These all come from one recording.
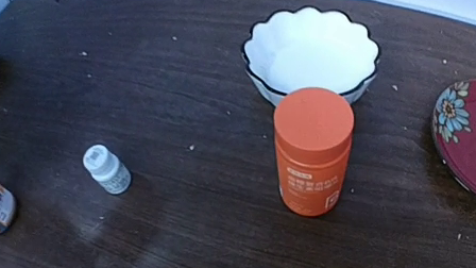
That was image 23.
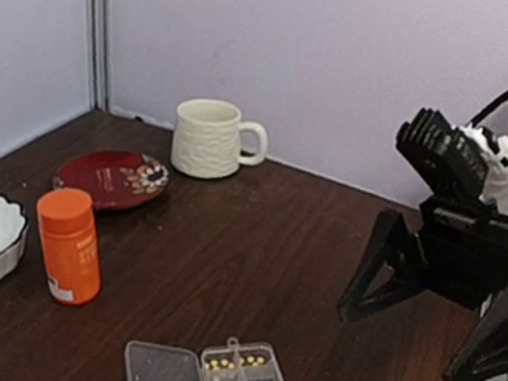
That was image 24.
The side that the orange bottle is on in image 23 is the right.
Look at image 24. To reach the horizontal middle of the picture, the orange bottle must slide right.
